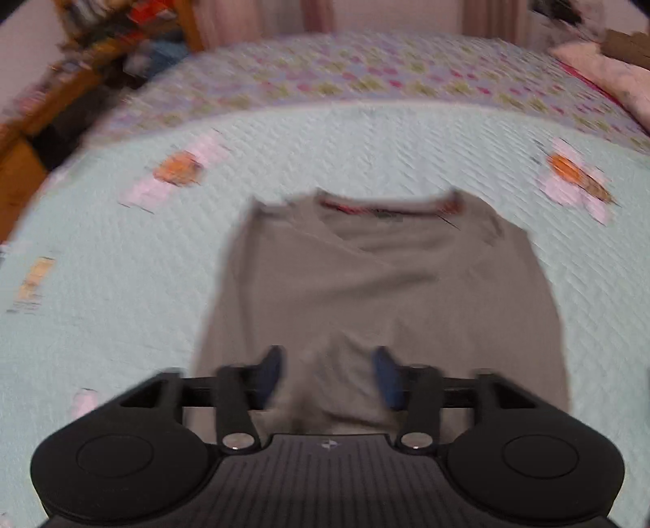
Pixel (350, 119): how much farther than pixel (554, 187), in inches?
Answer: 4.6
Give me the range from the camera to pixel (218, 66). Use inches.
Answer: 29.0
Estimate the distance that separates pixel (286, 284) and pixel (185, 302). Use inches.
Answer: 4.1
